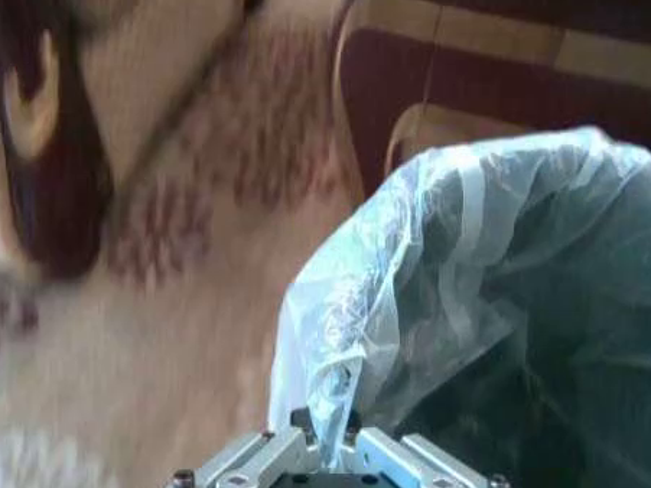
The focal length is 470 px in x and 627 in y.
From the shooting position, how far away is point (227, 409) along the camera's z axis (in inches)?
29.03

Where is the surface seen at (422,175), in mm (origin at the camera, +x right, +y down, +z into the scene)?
(39, -21, 192)

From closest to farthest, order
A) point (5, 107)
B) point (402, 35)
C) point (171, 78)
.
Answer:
point (402, 35), point (5, 107), point (171, 78)

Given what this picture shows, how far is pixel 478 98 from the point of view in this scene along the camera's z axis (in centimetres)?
50.9

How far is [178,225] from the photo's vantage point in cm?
90.0

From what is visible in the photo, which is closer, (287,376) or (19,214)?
(287,376)

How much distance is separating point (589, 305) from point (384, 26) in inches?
13.21

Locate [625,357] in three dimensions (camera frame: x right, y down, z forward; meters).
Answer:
(0.151, 0.043, 0.241)

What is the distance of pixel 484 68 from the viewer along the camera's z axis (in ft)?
1.605

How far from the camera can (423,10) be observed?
48.0 centimetres

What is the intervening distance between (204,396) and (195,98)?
0.569m

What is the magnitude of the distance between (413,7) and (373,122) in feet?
0.391

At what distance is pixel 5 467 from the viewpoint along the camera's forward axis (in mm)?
652

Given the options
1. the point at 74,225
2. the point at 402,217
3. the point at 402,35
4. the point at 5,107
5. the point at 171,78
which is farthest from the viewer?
the point at 171,78

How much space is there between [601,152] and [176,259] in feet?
2.500

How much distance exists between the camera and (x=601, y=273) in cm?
23.0

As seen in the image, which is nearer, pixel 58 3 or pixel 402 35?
pixel 402 35

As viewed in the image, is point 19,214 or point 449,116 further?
point 19,214

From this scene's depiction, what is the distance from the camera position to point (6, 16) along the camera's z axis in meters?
0.560

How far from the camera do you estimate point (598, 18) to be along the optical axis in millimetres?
429

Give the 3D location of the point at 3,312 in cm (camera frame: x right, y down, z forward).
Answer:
(-54.6, 8.7, 76.0)

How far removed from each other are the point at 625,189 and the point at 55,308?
83.8 centimetres

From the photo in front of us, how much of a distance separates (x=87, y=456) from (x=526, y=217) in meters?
0.687
